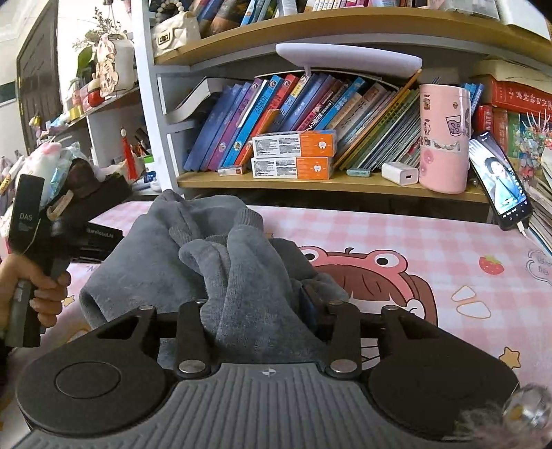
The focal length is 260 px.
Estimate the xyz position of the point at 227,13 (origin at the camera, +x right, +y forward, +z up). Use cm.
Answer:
(-8.1, 37.9, 43.6)

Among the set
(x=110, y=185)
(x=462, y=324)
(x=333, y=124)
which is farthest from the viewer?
(x=110, y=185)

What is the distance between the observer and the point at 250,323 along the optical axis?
8.7 centimetres

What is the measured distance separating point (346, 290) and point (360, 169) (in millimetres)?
267

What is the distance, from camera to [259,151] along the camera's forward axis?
0.448 meters

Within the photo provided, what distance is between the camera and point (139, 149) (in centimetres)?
79.0

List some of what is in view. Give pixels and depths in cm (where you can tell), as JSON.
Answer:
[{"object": "pink cartoon frog", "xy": [373, 273], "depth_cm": 25.4}, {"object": "phone", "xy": [500, 186]}, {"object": "pink mug-shaped container", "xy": [443, 137], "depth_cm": 28.5}, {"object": "wooden shelf", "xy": [311, 182], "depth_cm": 42.9}, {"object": "pink-and-white checked cloth", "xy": [397, 238], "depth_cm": 30.6}, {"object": "strawberry", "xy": [491, 265]}]

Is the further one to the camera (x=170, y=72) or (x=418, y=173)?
(x=170, y=72)

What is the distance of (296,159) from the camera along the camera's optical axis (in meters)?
0.429

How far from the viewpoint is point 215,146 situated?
54.8 centimetres

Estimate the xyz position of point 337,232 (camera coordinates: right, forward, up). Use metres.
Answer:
(0.095, 0.341, -0.004)

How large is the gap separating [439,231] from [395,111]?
0.710ft

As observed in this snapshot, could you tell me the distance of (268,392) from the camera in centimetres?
4.8

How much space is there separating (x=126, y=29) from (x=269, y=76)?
17.19 inches

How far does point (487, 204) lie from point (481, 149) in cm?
9.1

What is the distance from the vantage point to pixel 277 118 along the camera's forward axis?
466 millimetres

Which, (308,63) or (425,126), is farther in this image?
(308,63)

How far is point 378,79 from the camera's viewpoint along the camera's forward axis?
355 millimetres
